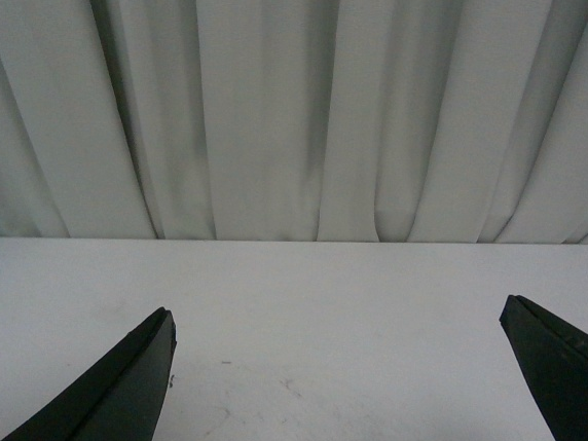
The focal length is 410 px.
Is pixel <28, 39> nearer the camera than pixel <548, 264>, or is it the reverse?
Pixel <28, 39>.
Compute the depth of pixel <218, 309> in camera coordinates. [m]
~0.484 m.
what depth is pixel <186, 386> at
[m]
~0.392 m.
what's the real distance pixel <151, 414> to pixel <548, 264>
[m]
~0.599 m.
Pixel <151, 414> — depth (m)?
~0.088 m.
depth from camera for pixel <52, 86>
[m]
~0.465 m.
How far is pixel <450, 304> from where the picture was taken (m)?
~0.490 m.
Could you tell me how far apart pixel <52, 86> and pixel <186, 386> really are (m)?
~0.367 m.
